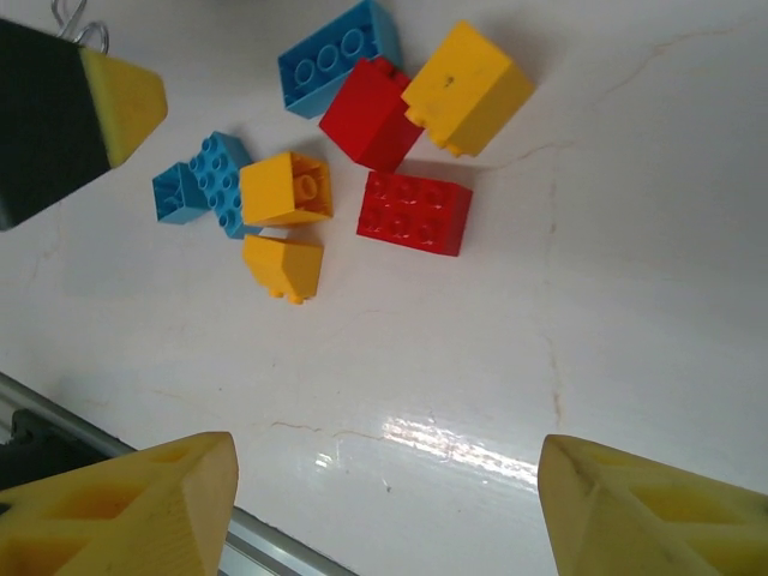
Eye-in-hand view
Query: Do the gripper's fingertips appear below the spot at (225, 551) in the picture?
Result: No.
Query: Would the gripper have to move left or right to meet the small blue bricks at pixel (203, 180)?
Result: Going by the photo, left.
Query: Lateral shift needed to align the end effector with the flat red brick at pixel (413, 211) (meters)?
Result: Maybe 0.012m to the right.
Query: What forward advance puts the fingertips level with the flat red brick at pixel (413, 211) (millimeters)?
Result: 138mm from the fingertips.
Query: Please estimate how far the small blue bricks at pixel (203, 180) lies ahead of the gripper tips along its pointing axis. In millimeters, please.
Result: 224mm.
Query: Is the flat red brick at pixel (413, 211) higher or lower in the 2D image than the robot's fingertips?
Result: In the 2D image, the flat red brick at pixel (413, 211) appears higher than the robot's fingertips.
